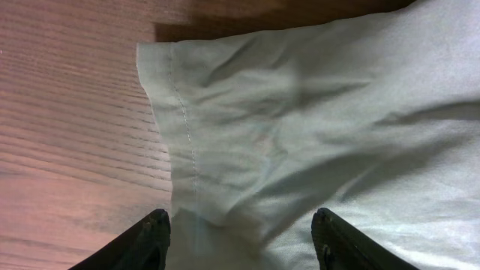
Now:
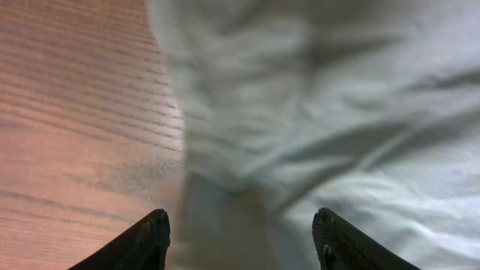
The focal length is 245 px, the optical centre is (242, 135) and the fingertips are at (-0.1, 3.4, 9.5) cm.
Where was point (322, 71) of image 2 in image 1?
[297, 112]
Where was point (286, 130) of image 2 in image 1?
[266, 166]
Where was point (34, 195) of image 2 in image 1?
[32, 239]
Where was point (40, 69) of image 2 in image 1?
[43, 122]
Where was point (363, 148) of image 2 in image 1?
[337, 179]
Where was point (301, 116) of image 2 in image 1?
[280, 151]
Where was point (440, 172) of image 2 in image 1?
[411, 199]
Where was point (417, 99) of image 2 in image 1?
[383, 133]
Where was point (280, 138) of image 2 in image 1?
[260, 173]
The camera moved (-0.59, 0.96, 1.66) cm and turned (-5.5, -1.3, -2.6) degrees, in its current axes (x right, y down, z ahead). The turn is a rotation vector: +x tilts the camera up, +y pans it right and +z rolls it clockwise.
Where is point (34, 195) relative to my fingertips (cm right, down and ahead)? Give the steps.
Same point in image 1: (32, 239)
Lens distortion: small
With the camera's turn undone = (32, 239) rotated by (5.5, 1.3, 2.6) degrees = (44, 202)
Shift in x = 44 - 34 = 10 px
Pixels from centre = 44 - 242 = -198 px
Depth = (focal length · move right - pixels from centre · move ahead) / shift = (245 · (-0.59) - (-198) · 1.66) / 10 = (-144.55 - (-328.68)) / 10 = 184.13 / 10 = 18.4 cm
Right of the camera ≈ -15.9 cm
Down from the camera ≈ 4.6 cm
Offset = (right, down, depth) - fingertips = (-15.9, 4.6, 18.4) - (-0.1, 3.4, 9.5) = (-15.8, 1.2, 8.9) cm
Would closing now pinch that exact spot? no
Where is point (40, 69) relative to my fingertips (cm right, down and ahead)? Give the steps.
Same point in image 1: (43, 122)
Lens distortion: small
With the camera's turn undone = (43, 122) rotated by (5.5, 1.3, 2.6) degrees = (51, 90)
Shift in y = 90 - 69 = 21 px
Pixels from centre = 90 - 135 = -45 px
Depth = (focal length · move down - pixels from centre · move ahead) / shift = (245 · 0.96 - (-45) · 1.66) / 21 = (235.2 - (-74.7)) / 21 = 309.9 / 21 = 14.8 cm
Right of the camera ≈ -12.4 cm
Down from the camera ≈ -4.1 cm
Offset = (right, down, depth) - fingertips = (-12.4, -4.1, 14.8) - (-0.1, 3.4, 9.5) = (-12.3, -7.5, 5.3) cm
Would closing now pinch that exact spot? no
